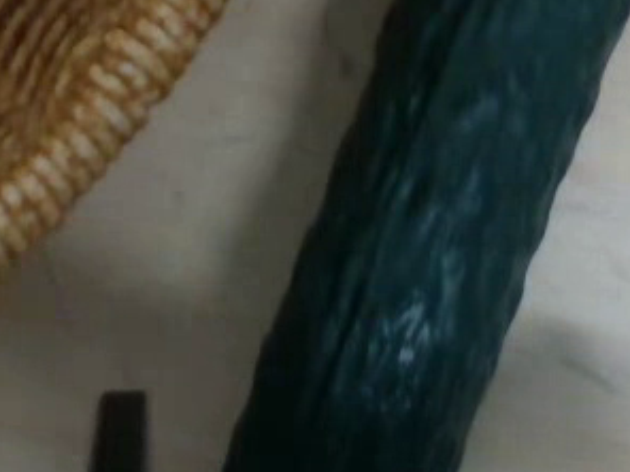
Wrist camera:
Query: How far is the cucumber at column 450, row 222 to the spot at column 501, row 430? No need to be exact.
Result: about 41 mm
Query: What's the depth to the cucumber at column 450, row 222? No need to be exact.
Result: about 189 mm
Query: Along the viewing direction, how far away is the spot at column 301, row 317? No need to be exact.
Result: about 193 mm
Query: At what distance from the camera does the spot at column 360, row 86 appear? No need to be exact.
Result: about 216 mm
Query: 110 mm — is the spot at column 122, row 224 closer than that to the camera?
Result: no
